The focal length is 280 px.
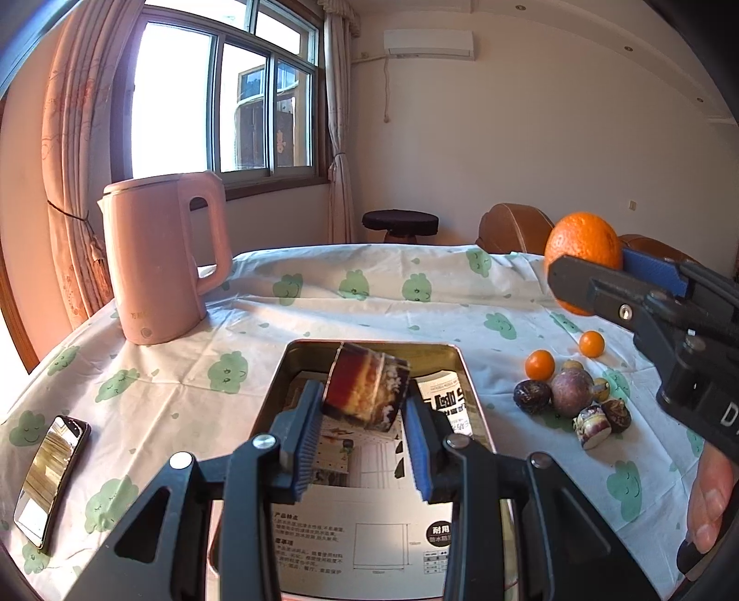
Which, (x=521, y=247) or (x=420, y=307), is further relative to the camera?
(x=521, y=247)

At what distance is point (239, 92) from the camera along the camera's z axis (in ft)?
3.820

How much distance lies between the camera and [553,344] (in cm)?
30.8

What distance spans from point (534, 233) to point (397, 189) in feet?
4.888

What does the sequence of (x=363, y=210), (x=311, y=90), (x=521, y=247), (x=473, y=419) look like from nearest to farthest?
(x=473, y=419) → (x=521, y=247) → (x=311, y=90) → (x=363, y=210)

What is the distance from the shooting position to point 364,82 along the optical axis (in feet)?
6.333

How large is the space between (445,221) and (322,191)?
1107 millimetres

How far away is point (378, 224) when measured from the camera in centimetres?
202.0

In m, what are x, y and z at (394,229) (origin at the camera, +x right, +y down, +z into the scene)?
(0.245, -0.641, 2.018)

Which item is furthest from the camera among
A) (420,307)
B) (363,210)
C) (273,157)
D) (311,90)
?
(363,210)

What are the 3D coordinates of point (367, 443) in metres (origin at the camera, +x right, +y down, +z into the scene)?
(0.004, 0.096, 0.199)

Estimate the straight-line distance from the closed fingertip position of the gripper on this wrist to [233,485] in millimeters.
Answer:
81

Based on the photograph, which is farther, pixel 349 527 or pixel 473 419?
pixel 473 419

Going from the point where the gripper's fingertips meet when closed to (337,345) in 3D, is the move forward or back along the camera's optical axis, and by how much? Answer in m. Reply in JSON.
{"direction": "forward", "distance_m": 0.112}

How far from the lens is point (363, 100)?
6.648 feet

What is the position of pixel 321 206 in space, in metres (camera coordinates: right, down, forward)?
(-0.327, -0.891, 2.152)

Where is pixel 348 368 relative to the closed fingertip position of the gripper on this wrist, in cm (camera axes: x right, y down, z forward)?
(-0.5, -1.5, -2.4)

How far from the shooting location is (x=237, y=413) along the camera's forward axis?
21.9cm

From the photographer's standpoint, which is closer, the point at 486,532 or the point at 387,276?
the point at 486,532

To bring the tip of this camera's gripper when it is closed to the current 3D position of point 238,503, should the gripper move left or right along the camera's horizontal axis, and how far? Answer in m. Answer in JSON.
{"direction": "left", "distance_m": 0.029}

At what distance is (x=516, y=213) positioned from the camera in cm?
127.5

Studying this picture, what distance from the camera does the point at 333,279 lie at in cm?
41.2

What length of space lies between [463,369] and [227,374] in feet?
0.736

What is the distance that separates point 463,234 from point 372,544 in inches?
101.21

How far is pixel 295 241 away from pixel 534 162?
6.970ft

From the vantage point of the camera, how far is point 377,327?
341mm

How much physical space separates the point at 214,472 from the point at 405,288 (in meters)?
0.371
